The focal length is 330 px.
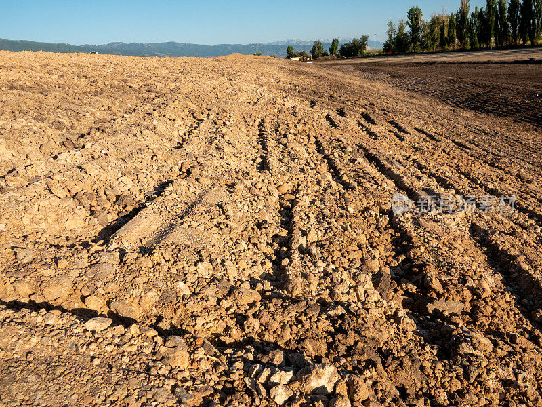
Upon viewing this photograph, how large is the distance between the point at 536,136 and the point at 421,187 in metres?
5.33

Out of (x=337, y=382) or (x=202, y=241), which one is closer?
(x=337, y=382)

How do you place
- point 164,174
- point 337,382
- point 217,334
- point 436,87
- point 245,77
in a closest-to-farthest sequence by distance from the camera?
point 337,382 → point 217,334 → point 164,174 → point 245,77 → point 436,87

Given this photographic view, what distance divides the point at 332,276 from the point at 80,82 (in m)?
7.07

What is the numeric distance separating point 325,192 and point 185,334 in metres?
2.98

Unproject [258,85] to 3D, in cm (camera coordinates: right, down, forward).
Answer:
(-37, -348, 978)

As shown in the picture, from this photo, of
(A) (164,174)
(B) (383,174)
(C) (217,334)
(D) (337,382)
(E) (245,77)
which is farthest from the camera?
(E) (245,77)

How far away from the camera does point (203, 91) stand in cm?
817

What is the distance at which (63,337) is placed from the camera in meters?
2.03

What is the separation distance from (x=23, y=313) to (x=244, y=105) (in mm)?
6616

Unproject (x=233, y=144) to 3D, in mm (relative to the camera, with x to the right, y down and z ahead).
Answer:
(-665, -1049, 5840)

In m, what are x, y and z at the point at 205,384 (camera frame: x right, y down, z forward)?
(-0.40, 1.12, 2.04)

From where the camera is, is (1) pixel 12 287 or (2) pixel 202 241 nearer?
(1) pixel 12 287

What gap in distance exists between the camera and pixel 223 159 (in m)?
5.22

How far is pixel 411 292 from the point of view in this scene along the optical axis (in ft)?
10.9

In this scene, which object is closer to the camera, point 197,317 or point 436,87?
point 197,317

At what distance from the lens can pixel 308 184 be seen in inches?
195

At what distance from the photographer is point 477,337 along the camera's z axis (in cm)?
274

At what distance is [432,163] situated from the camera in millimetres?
6031

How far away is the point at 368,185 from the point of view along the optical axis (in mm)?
5047

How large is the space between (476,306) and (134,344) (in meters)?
3.02

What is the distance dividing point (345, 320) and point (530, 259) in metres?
2.49

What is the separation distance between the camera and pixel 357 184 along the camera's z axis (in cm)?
512
